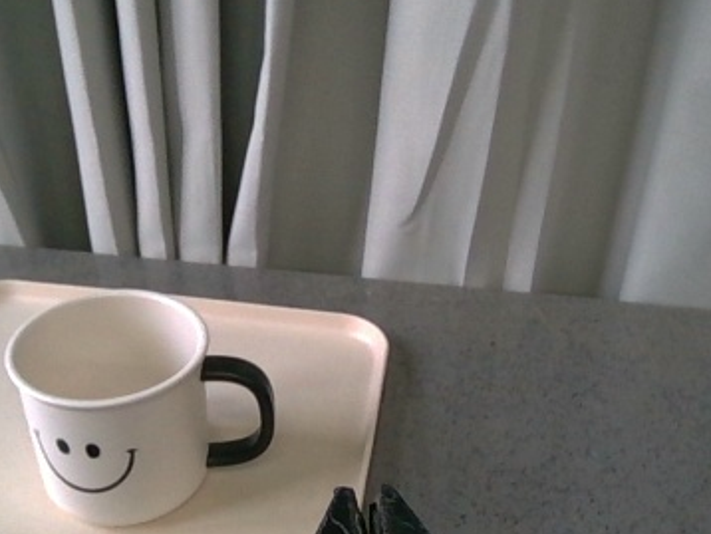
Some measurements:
[request] Of the spot at pixel (x=551, y=90) and the spot at pixel (x=620, y=469), which one is farther from the camera?
[reply] Looks like the spot at pixel (x=551, y=90).
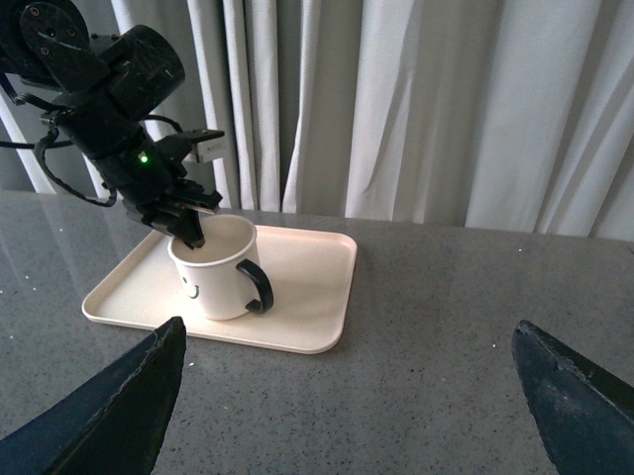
[request] Of the spot at pixel (x=148, y=195) and the spot at pixel (x=421, y=37), which one is farther from the camera?
[reply] Looks like the spot at pixel (x=421, y=37).
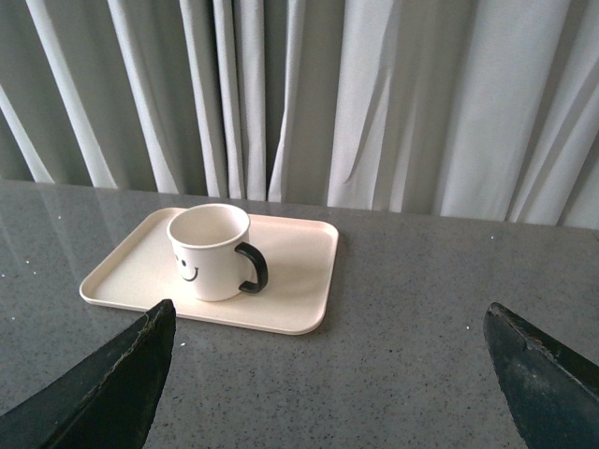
[request] Of the spot at pixel (x=459, y=208) and the spot at pixel (x=74, y=322), which one is farther from the camera?
[reply] Looks like the spot at pixel (x=459, y=208).
